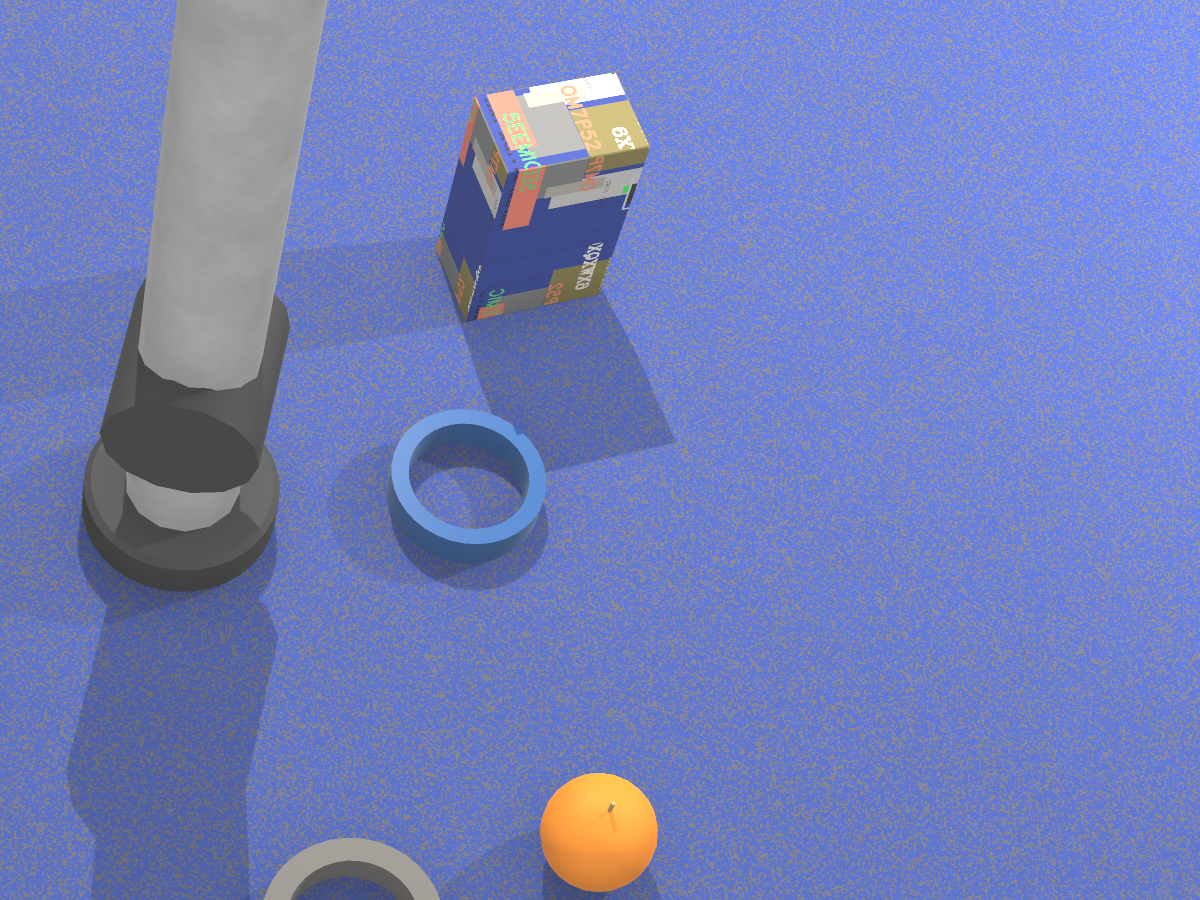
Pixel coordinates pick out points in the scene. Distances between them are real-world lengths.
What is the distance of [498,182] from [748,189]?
0.910 feet

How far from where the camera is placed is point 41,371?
66.09 inches

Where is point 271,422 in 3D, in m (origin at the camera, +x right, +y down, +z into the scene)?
(-0.207, -0.017, 1.693)

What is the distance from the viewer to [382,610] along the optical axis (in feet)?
5.378

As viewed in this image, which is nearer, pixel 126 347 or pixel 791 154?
pixel 126 347

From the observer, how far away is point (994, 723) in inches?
66.29

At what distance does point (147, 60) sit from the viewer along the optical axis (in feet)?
5.975

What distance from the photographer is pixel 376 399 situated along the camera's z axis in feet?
5.633

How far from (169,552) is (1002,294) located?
0.622m

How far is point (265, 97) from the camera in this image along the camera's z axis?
1258 millimetres

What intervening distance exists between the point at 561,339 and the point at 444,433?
4.75 inches

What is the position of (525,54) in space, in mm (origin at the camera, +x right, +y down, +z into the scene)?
(-52, -278, 1890)

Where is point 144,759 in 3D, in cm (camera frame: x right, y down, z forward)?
(-26.4, 17.9, 155.8)

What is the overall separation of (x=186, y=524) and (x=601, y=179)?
0.334m

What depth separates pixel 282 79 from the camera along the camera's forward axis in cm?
125.3

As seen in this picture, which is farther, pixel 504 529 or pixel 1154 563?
pixel 1154 563

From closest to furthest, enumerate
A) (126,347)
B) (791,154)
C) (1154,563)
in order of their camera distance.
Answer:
(126,347) → (1154,563) → (791,154)

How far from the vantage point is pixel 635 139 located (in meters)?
1.659

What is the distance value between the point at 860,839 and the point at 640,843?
0.531 ft

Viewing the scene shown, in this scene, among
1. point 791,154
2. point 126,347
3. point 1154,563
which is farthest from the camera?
point 791,154

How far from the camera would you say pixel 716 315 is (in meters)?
1.805

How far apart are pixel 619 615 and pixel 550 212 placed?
0.255 metres

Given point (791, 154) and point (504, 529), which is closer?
point (504, 529)
